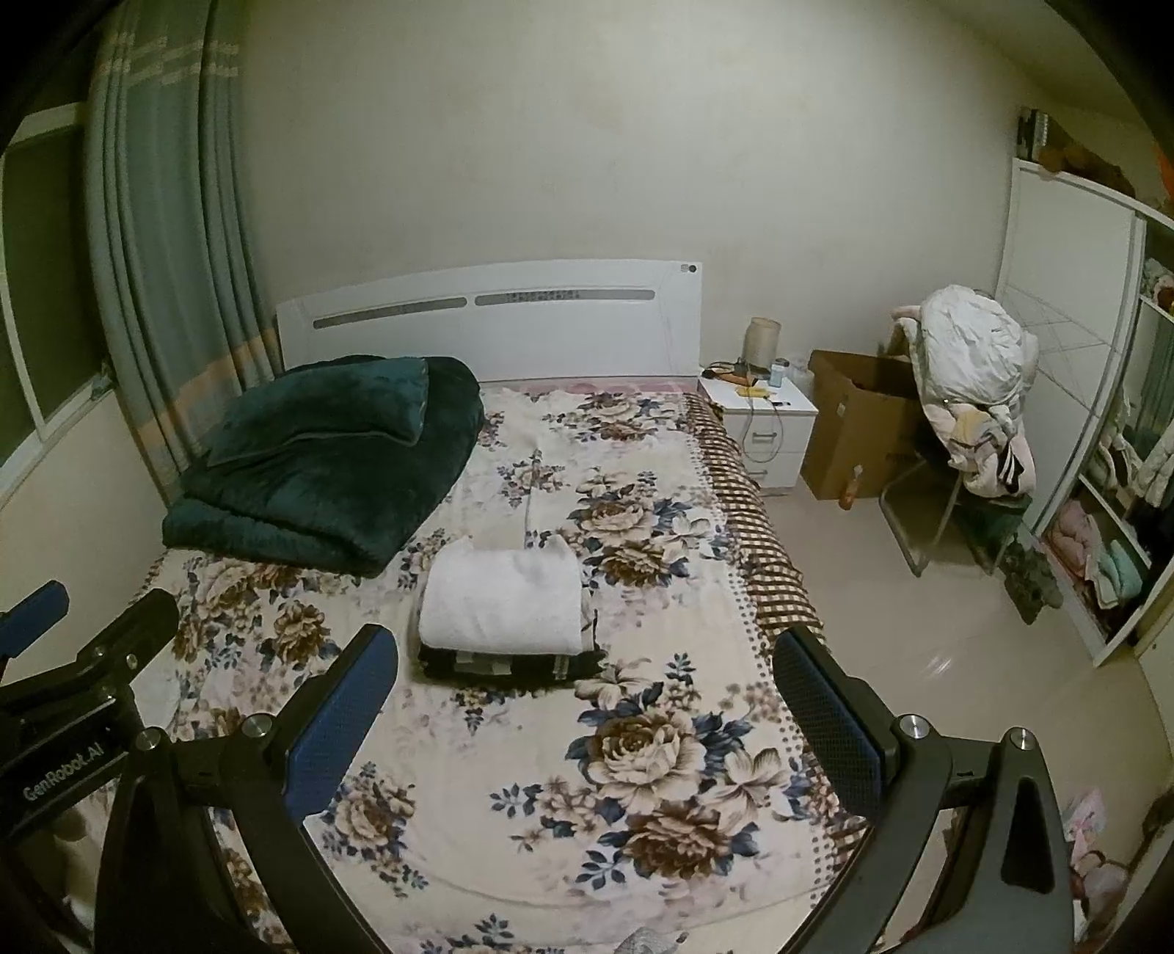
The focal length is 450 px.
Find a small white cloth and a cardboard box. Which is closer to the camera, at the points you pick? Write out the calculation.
Small white cloth: at (486, 601), depth ≈ 69.1 cm
Cardboard box: at (870, 419), depth ≈ 162.3 cm
Compare the depths: 69.1 < 162.3
Closer: small white cloth
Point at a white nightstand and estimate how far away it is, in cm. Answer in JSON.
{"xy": [772, 432], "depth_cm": 169.5}
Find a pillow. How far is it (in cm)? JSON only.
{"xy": [332, 398], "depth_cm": 110.6}
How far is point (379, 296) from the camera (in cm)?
156.3
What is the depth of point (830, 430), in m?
1.791
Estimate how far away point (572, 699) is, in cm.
73.3
